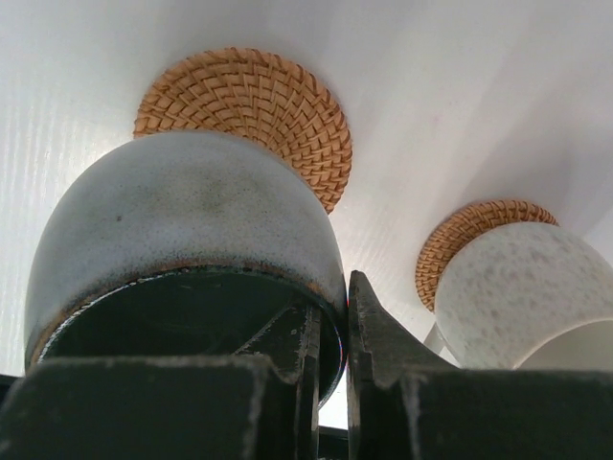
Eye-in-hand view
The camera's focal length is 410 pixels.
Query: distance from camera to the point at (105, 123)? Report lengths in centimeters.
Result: I'd estimate 20.2 centimeters.
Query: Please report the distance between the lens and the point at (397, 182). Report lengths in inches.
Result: 9.0 inches or so.
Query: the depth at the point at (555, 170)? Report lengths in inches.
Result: It's roughly 9.1 inches from the lens.
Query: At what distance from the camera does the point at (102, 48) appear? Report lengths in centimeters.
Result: Around 18.5 centimeters.
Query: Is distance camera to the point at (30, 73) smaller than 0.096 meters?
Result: no
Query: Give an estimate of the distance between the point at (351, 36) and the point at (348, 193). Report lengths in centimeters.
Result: Looks like 8.0 centimeters.
